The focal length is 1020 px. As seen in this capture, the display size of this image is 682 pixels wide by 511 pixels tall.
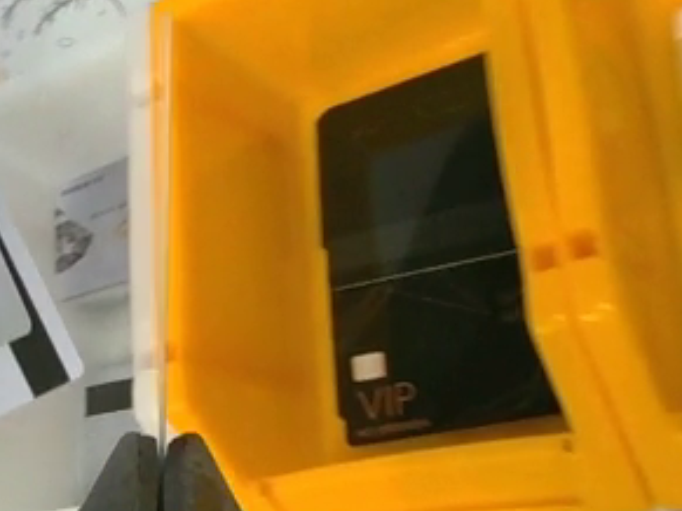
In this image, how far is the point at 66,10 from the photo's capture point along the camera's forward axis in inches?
19.32

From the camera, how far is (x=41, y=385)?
30.3 cm

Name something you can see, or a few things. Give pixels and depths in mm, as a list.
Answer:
- black VIP card (432, 263): 342 mm

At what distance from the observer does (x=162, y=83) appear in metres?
0.327

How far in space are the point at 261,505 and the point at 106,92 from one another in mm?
169

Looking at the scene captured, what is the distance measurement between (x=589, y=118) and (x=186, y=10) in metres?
0.141

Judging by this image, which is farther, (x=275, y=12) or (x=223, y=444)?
(x=275, y=12)

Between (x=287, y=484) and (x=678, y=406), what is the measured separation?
0.111 m

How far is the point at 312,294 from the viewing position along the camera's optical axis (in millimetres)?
364

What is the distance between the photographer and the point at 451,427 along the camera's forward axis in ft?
1.058

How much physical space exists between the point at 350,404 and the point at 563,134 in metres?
0.128

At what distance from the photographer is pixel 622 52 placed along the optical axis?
30.5 cm

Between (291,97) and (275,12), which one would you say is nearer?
(275,12)

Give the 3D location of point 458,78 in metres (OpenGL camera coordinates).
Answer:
(0.037, 0.059, -0.356)

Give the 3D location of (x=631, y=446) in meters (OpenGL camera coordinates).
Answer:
(0.068, -0.046, -0.256)

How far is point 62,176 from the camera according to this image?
43.4 cm

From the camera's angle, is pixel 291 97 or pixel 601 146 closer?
pixel 601 146

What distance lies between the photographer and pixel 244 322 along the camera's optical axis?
1.068 ft
